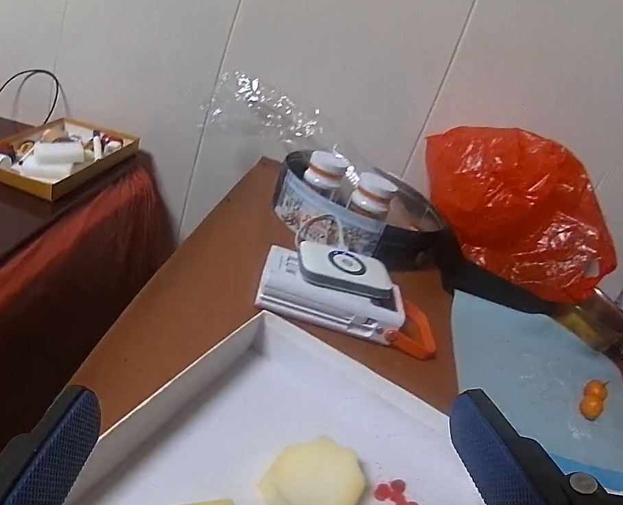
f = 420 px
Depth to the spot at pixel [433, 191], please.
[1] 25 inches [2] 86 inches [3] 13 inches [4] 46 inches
[1] 25 inches
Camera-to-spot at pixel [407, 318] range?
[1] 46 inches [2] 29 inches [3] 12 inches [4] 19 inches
[4] 19 inches
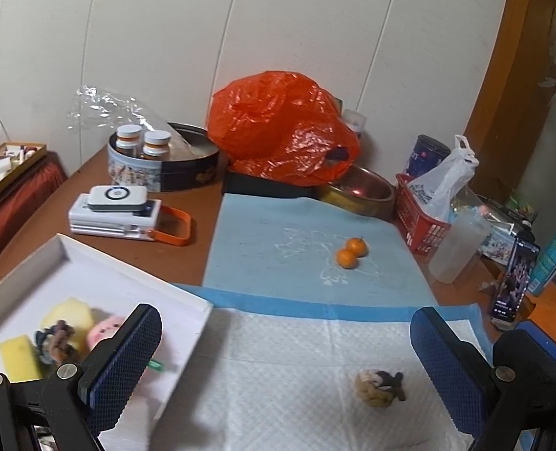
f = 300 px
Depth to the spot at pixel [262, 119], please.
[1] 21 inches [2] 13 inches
[1] 21 inches
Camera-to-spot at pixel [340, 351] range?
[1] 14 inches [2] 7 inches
[1] 14 inches
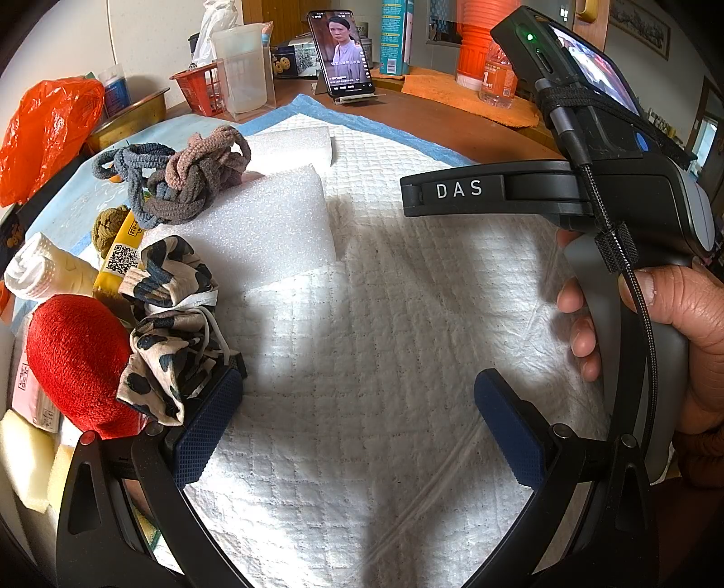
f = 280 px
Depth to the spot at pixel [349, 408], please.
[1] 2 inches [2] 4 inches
[2] 4 inches
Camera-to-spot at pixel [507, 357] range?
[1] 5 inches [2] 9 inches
[1] 5 inches
